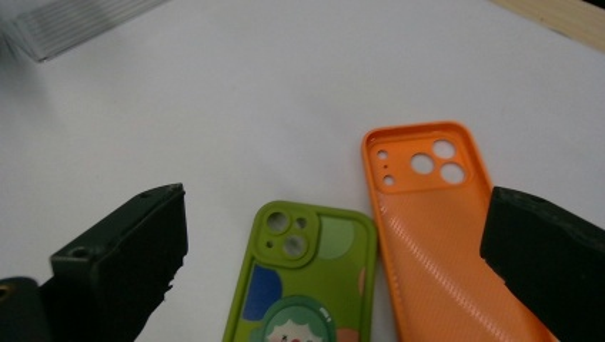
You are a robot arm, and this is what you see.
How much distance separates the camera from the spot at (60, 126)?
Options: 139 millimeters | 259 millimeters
259 millimeters

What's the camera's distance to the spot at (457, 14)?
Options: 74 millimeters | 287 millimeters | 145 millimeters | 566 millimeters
287 millimeters

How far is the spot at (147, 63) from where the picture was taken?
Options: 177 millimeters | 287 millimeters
287 millimeters

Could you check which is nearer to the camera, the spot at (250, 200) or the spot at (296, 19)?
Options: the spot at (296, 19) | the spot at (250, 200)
the spot at (250, 200)

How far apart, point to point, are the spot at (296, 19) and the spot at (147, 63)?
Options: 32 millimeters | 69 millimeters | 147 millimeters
147 millimeters

